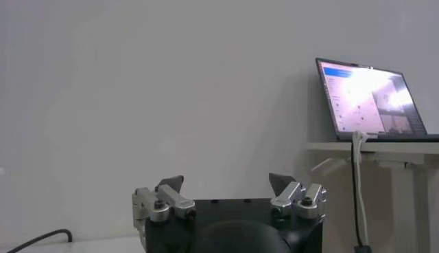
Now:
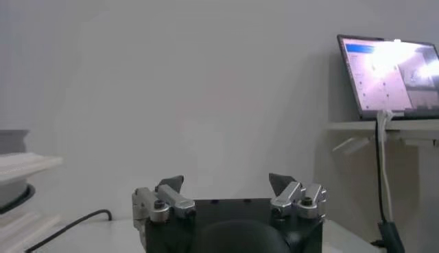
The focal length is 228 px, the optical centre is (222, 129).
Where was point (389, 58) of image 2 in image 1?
[363, 83]
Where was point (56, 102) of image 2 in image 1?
[19, 107]
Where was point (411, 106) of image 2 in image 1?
[383, 129]
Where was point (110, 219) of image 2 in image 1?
[69, 241]
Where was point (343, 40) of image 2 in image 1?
[322, 64]
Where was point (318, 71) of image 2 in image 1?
[297, 91]
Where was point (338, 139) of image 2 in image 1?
[316, 159]
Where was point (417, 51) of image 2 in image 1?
[389, 78]
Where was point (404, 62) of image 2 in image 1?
[376, 88]
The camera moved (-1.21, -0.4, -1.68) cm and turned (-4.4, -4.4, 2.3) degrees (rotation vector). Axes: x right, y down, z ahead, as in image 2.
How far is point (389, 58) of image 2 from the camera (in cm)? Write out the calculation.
Match in image 1: (363, 83)
Lens distortion: small
Corrected for the turn = (363, 83) rotated by (4.4, 4.4, -2.3) degrees = (389, 55)
Parallax in y = 55 - 58 = -3 px, too small to triangulate
Estimated depth ≈ 71.4 cm
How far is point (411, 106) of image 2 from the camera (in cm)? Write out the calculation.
Match in image 1: (383, 129)
Lens distortion: small
Corrected for the turn = (383, 129) rotated by (4.4, 4.4, -2.3) degrees = (411, 104)
Parallax in y = 104 - 106 = -2 px, too small to triangulate
Estimated depth ≈ 66.7 cm
